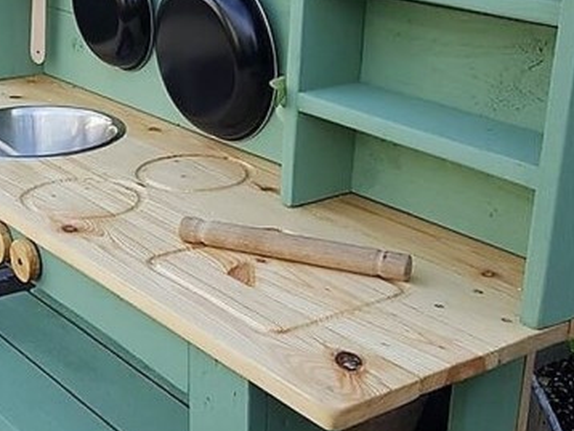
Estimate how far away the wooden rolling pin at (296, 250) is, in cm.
145.7
